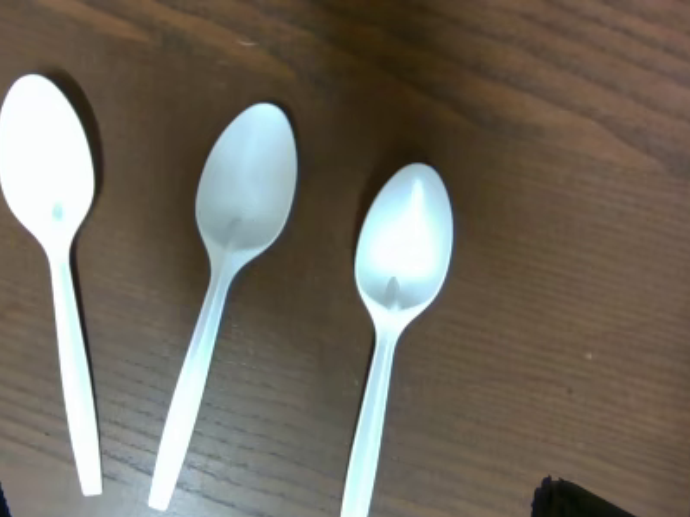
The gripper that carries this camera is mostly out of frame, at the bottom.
Depth reading at the white plastic spoon near column 42, row 147 in centimetres? Around 22 centimeters
lateral delta fingertips to the white plastic spoon near column 42, row 147
I need it in centimetres. 9 centimeters to the left
